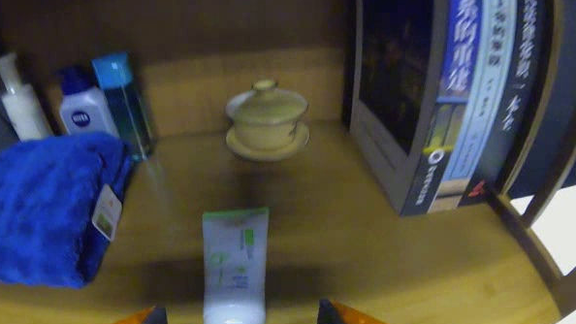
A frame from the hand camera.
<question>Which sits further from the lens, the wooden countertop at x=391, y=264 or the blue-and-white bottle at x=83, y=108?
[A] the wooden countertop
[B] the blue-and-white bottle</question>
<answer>[B] the blue-and-white bottle</answer>
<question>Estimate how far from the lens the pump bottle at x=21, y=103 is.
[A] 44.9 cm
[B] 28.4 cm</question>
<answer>[B] 28.4 cm</answer>
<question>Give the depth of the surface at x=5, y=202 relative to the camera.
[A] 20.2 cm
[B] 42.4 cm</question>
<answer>[A] 20.2 cm</answer>
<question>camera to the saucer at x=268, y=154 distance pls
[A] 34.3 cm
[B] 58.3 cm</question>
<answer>[A] 34.3 cm</answer>
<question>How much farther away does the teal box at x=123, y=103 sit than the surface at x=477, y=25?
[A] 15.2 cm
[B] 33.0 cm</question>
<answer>[A] 15.2 cm</answer>
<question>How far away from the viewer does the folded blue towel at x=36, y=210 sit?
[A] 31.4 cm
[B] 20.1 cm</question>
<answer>[B] 20.1 cm</answer>
